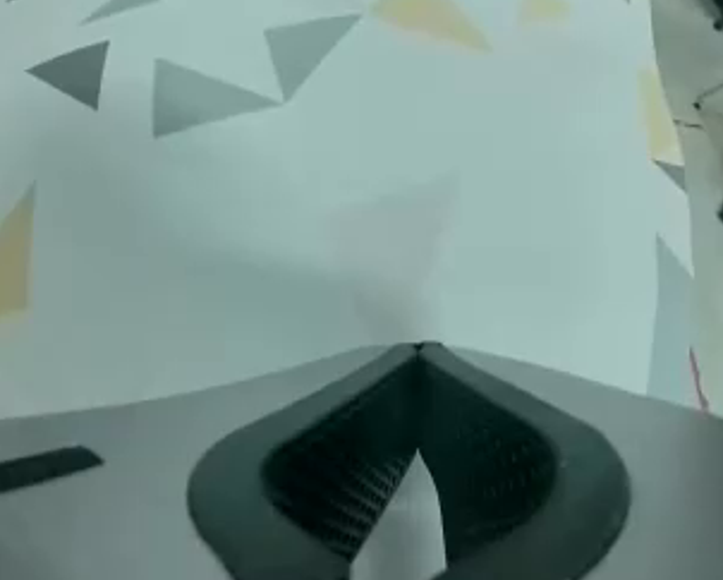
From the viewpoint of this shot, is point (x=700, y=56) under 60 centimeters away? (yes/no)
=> No.
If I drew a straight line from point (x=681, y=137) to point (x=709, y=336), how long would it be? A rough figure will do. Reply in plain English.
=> ~74 centimeters
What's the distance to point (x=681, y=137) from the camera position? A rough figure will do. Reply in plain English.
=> Looks like 93 centimeters.
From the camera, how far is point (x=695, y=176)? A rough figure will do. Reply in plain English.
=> Estimated at 89 centimeters.
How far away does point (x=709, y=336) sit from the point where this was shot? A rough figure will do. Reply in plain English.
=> About 77 centimeters from the camera.
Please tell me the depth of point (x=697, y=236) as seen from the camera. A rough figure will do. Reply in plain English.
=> Somewhere near 84 centimeters.
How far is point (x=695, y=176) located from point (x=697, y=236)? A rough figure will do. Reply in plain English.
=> It comes to 25 centimeters.
